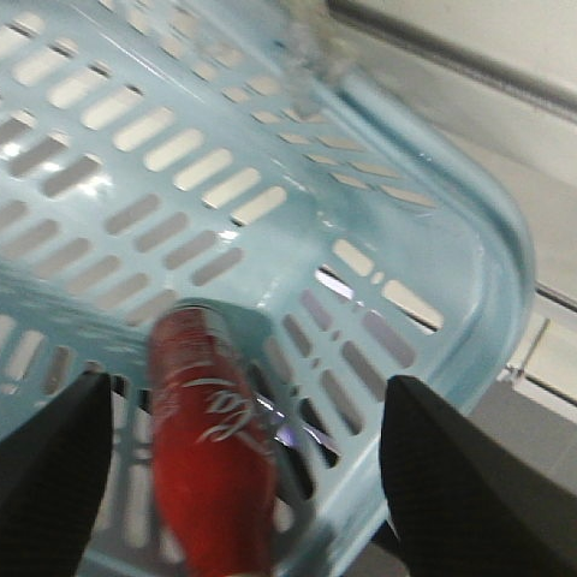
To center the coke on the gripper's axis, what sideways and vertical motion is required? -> Left by 1.4 cm; down by 7.3 cm
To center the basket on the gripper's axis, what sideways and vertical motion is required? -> Left by 9.0 cm; up by 0.6 cm
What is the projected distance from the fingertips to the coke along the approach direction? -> 8.1 cm
